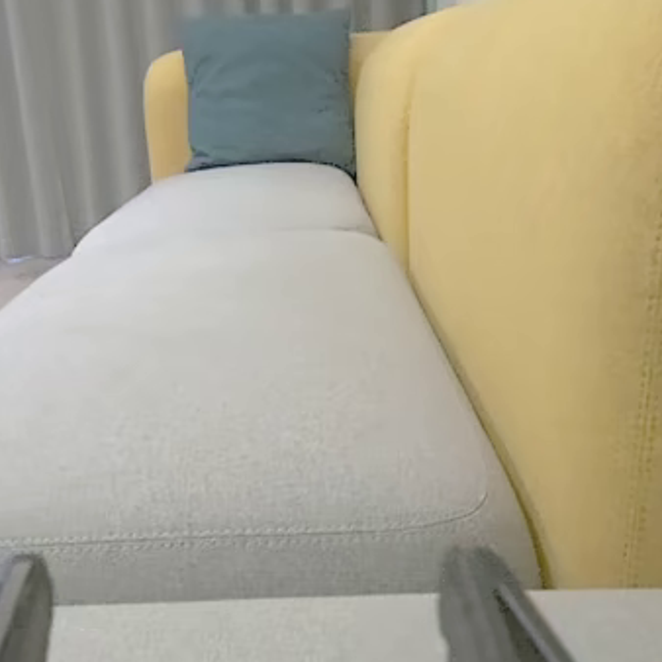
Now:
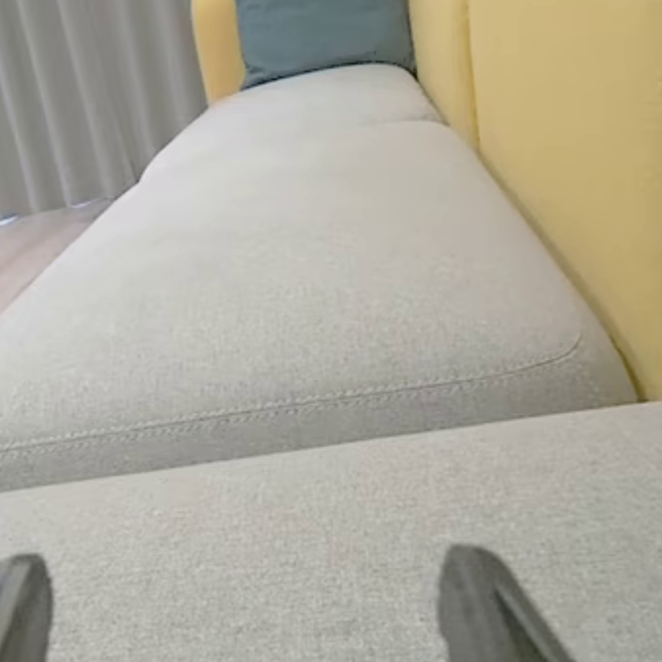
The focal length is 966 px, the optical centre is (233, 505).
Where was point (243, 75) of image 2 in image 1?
[188, 158]
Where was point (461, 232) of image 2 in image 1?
[379, 364]
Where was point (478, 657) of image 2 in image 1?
on the gripper
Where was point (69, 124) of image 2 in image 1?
[12, 179]
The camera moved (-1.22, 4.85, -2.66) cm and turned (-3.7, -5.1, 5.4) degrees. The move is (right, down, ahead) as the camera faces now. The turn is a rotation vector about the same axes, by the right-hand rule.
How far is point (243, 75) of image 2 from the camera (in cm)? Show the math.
Same point in image 1: (188, 158)
Lens distortion: small
Without the rotation = (188, 158) rotated by (3.7, 5.1, -5.4) degrees = (238, 88)
Disparity in y = 88 - 75 = 13 px
Pixels from centre = 88 - 505 = -417 px
Depth = (focal length · move down - pixels from centre · move ahead) / disparity = (966 · 4.85 - (-417) · (-2.66)) / 13 = (4685.1 - 1109.22) / 13 = 3575.88 / 13 = 275.1 cm
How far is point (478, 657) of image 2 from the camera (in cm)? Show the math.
Same point in image 1: it moves with the camera, so can't triangulate
Depth by eye ≈ 9.3 cm
